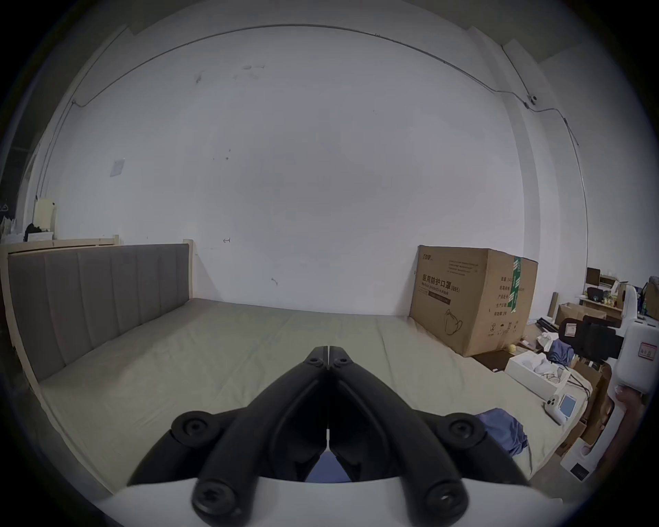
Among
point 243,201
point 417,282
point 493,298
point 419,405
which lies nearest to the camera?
point 419,405

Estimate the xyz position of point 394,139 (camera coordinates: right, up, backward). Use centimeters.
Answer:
(45.1, 87.4, -113.5)

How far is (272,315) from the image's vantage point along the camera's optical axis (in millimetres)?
1028

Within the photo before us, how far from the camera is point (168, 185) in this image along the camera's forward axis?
1.00 m

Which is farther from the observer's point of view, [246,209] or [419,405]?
[246,209]

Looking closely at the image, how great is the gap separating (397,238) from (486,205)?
94.4cm

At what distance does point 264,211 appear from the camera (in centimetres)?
111.2

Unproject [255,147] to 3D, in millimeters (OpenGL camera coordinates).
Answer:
(-483, 760, -1055)

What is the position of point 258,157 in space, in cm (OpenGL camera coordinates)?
(-45.2, 67.9, -106.7)

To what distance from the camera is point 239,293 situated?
3.754 feet

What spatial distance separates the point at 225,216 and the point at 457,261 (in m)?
1.34

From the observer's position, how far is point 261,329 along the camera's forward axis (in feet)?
2.73

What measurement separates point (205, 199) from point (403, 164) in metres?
1.35

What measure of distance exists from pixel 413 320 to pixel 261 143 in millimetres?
1514

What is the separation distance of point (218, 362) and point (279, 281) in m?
0.68

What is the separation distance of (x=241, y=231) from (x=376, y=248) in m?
0.85

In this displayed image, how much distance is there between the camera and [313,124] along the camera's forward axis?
107.5cm

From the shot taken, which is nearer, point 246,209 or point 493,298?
point 493,298

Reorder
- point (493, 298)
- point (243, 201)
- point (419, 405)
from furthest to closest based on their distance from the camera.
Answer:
point (243, 201), point (493, 298), point (419, 405)

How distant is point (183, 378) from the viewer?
0.39 m

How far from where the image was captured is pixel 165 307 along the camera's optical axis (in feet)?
2.56

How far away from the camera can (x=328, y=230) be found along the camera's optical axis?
1.17 meters
